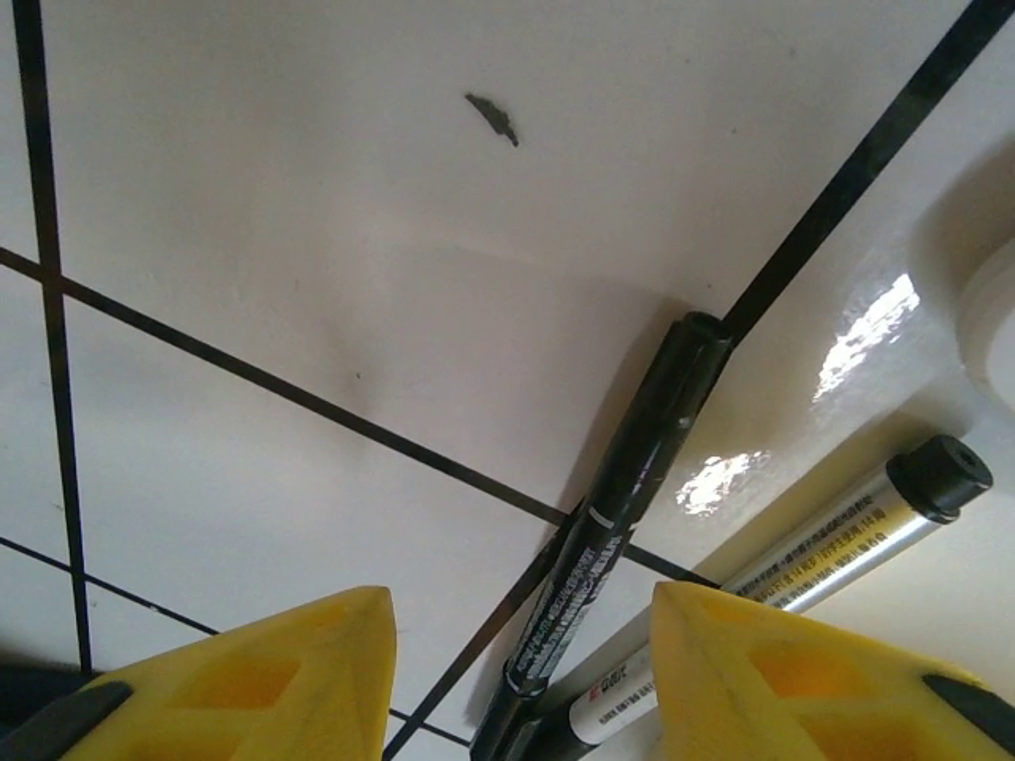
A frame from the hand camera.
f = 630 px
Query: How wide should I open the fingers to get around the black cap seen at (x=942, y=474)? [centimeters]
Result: roughly 1.1 centimeters
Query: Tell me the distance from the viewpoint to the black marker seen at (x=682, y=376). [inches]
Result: roughly 3.2 inches
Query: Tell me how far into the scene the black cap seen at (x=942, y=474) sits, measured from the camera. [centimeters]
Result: roughly 8.1 centimeters
